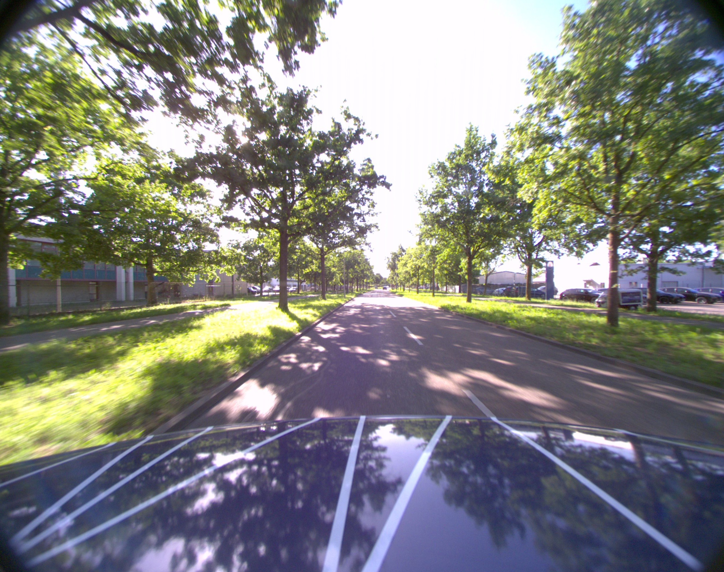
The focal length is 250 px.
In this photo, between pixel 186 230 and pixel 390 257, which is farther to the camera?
pixel 390 257

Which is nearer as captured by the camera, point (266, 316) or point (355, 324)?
point (355, 324)

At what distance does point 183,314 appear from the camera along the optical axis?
1356 cm

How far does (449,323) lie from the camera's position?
11.5 m

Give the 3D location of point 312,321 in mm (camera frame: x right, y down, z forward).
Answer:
(-2146, 1385, 10817)

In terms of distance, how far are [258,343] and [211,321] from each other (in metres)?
5.03

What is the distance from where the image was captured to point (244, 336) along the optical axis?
835 cm

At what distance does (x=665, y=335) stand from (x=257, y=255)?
43.4 metres

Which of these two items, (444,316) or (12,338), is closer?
(12,338)

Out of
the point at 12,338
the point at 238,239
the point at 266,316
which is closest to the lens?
the point at 12,338

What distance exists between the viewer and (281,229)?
41.6 ft

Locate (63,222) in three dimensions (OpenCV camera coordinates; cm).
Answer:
(-1578, -349, 1337)

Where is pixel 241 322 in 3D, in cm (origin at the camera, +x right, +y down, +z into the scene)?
(-540, 148, 1127)

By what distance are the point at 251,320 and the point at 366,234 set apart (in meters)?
15.5

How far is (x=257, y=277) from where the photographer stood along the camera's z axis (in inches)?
1553

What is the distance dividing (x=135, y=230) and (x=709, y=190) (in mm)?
22828

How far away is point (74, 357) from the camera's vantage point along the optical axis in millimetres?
5690

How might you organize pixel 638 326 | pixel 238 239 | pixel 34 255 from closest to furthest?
1. pixel 638 326
2. pixel 34 255
3. pixel 238 239

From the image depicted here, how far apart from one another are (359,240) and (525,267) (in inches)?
803

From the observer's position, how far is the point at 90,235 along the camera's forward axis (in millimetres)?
15413

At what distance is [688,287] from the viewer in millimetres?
34261

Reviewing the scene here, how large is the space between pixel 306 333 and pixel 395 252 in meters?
56.9

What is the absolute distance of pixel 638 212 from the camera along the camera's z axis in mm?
8548
